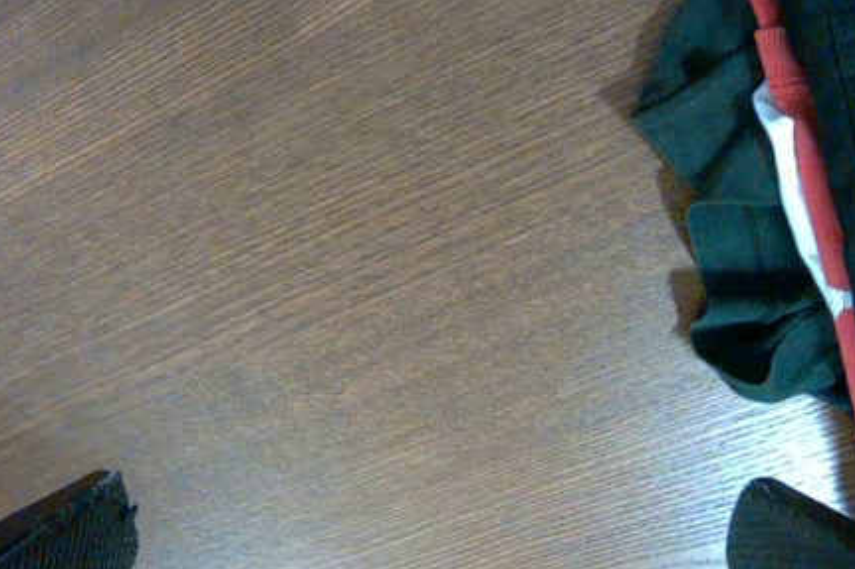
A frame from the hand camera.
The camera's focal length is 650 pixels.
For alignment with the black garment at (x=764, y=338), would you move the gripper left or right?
right
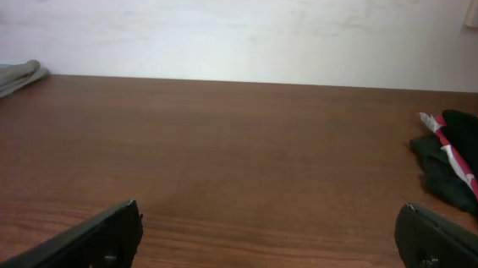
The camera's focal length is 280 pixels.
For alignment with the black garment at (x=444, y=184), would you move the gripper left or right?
right
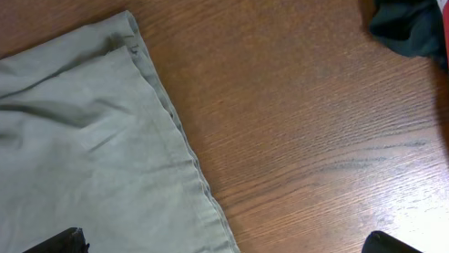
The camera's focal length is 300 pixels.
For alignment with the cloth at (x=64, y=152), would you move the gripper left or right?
left
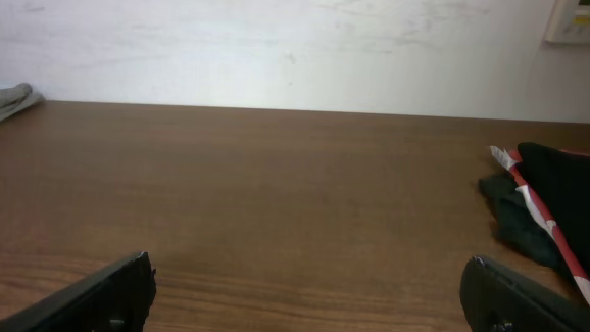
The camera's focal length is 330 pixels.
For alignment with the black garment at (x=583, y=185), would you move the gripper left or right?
right
